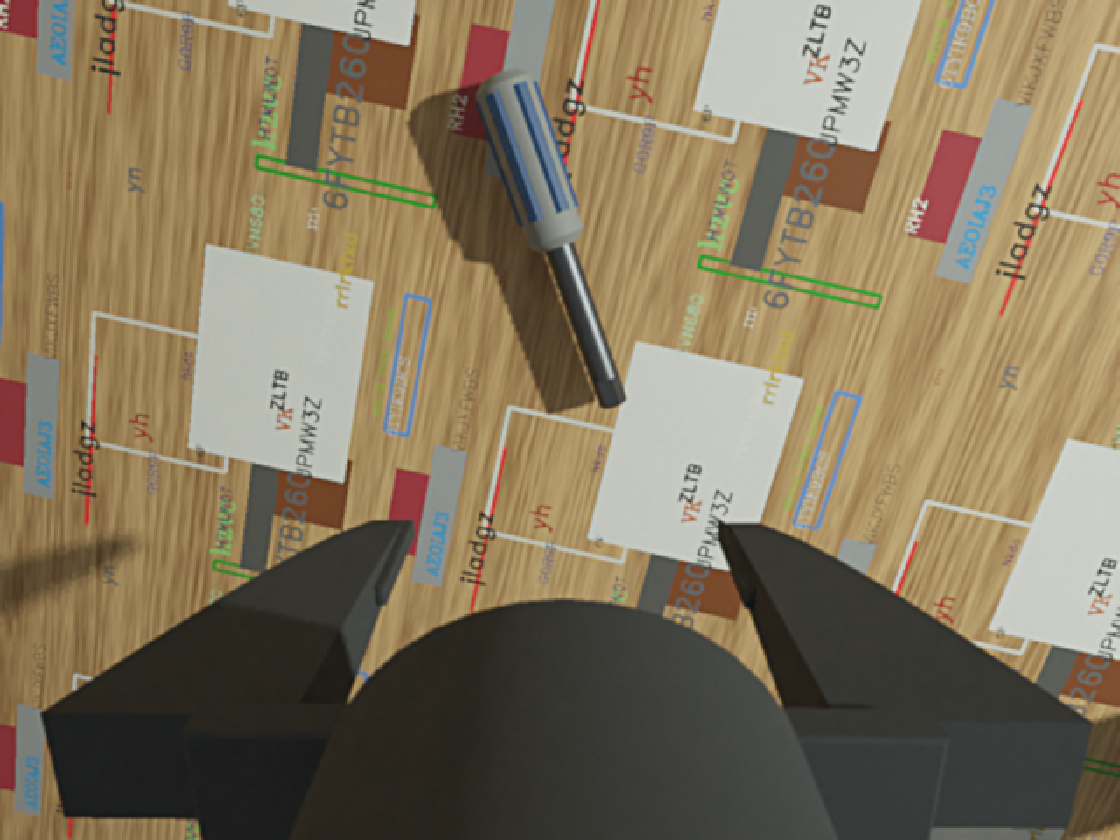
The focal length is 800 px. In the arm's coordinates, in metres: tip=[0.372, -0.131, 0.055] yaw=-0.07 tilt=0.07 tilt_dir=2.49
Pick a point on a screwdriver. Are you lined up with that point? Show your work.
Screwdriver: pixel (546, 210)
Going straight down, the gripper lands at: (585, 389)
Offset right in the picture ~ -0.012 m
Offset up in the picture ~ 0.062 m
Picture right, in the arm's axes = (cos(yaw), sin(yaw)) = (cos(-0.07), sin(-0.07)) = (0.998, -0.070)
Picture up, in the arm's axes = (-sin(yaw), cos(yaw)) = (0.070, 0.998)
Move = offset right * picture right + offset up * picture up = -0.012 * (0.998, -0.070) + 0.062 * (0.070, 0.998) = (-0.008, 0.063) m
Target = tip + move = (0.372, -0.131) + (-0.008, 0.063) = (0.364, -0.068) m
Distance to move = sqrt((-0.008)**2 + 0.063**2) = 0.064 m
Lined up (within 0.02 m)? 0.064 >= 0.02, so no
